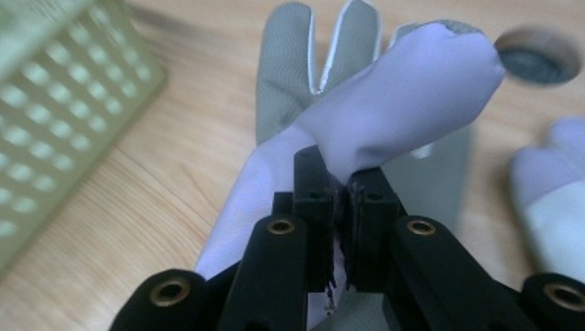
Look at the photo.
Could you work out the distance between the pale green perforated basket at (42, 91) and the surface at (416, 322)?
7.8 inches
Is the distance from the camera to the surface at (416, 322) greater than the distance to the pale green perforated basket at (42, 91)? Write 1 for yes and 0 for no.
0
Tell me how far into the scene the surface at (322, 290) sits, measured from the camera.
3.2 inches
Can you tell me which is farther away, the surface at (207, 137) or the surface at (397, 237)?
the surface at (207, 137)
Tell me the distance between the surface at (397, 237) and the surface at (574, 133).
5.7 inches
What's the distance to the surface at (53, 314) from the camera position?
7.2 inches
